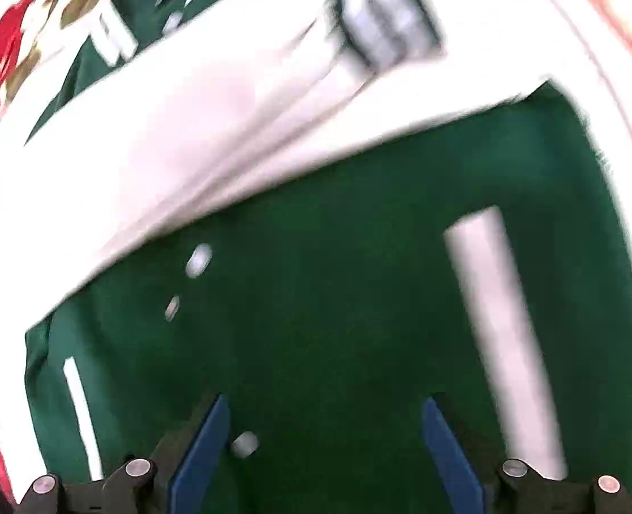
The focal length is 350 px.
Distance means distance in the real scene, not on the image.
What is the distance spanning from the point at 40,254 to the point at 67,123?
0.116m

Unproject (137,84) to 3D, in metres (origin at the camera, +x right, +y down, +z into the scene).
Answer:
(-0.133, -0.133, 0.215)

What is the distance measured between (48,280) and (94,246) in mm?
68

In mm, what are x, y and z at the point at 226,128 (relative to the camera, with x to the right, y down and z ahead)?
(-55, -80, 200)

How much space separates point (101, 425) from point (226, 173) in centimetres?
21.2

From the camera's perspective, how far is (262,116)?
198 millimetres

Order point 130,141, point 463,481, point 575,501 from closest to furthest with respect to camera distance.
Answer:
1. point 575,501
2. point 463,481
3. point 130,141

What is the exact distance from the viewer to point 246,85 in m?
0.196

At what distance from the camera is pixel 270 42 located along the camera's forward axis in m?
0.190

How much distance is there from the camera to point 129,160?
0.213m

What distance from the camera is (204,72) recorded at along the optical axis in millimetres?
200

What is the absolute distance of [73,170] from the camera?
0.224 meters

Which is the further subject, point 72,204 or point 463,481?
point 72,204

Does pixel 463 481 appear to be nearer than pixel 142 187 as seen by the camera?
Yes

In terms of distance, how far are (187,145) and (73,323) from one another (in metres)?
0.168

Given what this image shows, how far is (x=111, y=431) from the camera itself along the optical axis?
8.14 inches

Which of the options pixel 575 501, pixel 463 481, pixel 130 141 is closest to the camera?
pixel 575 501

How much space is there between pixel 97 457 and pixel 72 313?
0.120 m

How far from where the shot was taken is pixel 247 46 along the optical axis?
7.60 inches

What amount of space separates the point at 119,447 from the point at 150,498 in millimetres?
201

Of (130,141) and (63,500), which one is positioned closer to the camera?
(63,500)

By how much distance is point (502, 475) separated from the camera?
6.1 centimetres

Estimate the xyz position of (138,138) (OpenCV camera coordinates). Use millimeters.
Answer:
(-123, -86, 211)
